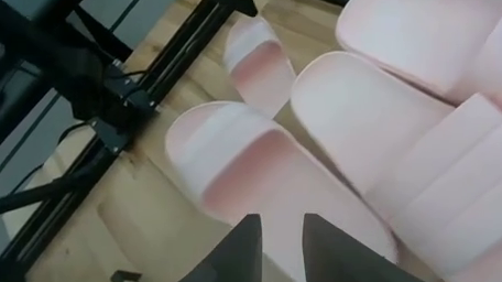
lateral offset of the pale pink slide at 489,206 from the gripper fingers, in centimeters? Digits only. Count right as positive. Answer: 12.1
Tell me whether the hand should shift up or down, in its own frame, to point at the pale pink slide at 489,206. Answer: down
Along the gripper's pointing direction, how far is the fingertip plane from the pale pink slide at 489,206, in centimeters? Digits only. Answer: 8.1
